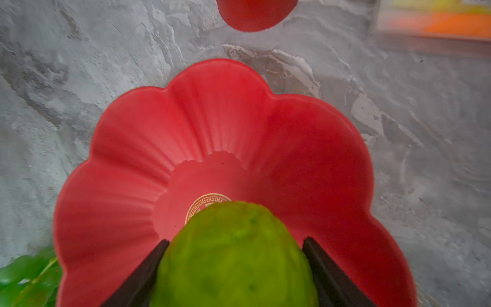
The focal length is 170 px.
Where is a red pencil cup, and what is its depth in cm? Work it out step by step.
Pixel: (248, 15)
Edge pixels: (221, 15), (286, 15)
Size in the image = 286 - 221 = 65 px
Real size ~ 6.7 cm
Depth = focal length * real size / size in the image = 170 * 6.7 / 65 = 17.5 cm
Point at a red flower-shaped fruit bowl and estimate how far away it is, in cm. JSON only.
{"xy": [197, 143], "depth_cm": 17.0}
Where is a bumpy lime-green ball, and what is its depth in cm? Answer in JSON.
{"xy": [234, 260], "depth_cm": 6.2}
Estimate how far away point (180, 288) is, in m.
0.061
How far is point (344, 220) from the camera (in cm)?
11.1
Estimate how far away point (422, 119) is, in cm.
14.0
